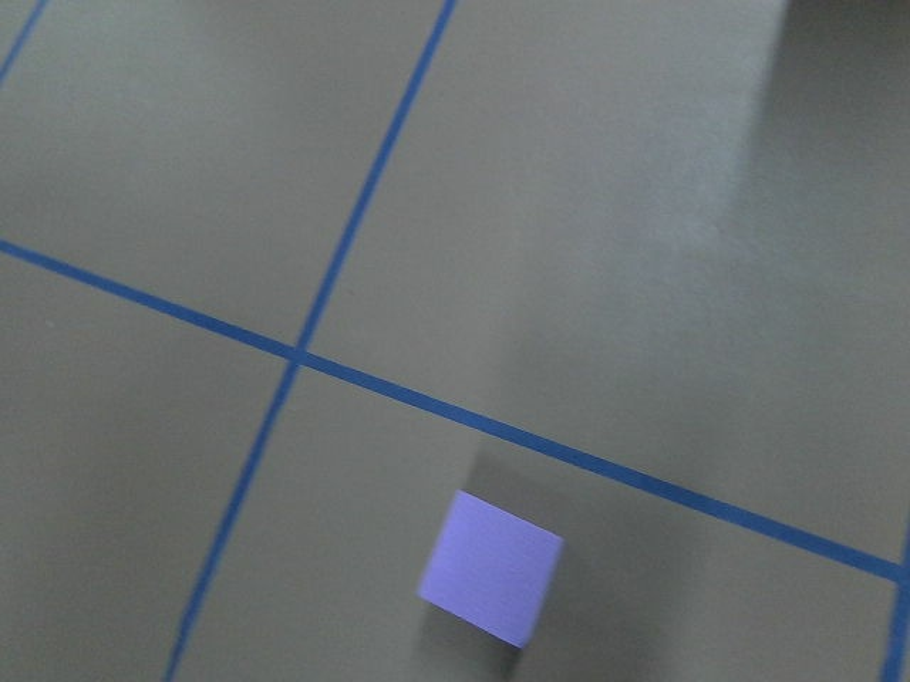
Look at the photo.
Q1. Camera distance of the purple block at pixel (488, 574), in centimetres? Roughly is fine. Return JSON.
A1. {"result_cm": 35}

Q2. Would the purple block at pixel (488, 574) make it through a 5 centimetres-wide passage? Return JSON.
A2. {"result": false}

